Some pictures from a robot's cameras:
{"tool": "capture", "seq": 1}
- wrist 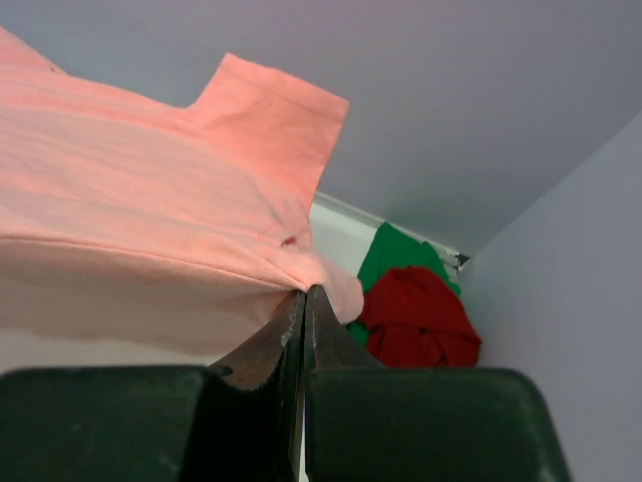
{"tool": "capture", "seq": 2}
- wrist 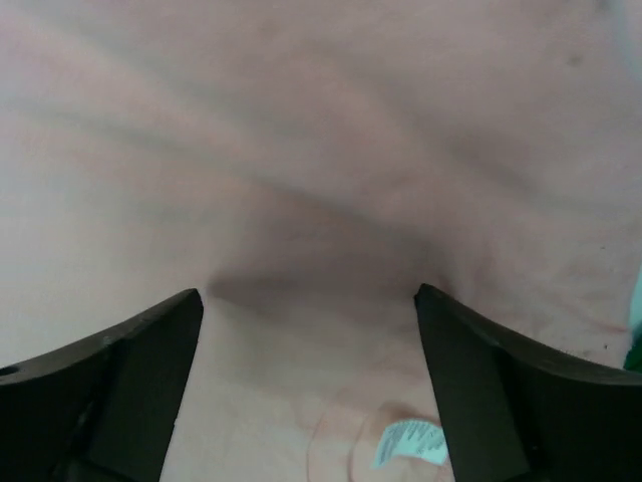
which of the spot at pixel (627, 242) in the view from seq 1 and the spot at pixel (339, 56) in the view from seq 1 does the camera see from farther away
Farther: the spot at pixel (339, 56) in the view from seq 1
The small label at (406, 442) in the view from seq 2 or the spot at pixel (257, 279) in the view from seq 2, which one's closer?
the spot at pixel (257, 279) in the view from seq 2
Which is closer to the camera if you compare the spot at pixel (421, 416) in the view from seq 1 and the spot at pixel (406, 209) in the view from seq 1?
Closer: the spot at pixel (421, 416) in the view from seq 1
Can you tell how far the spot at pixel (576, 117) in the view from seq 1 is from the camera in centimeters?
That's 52.8 cm.
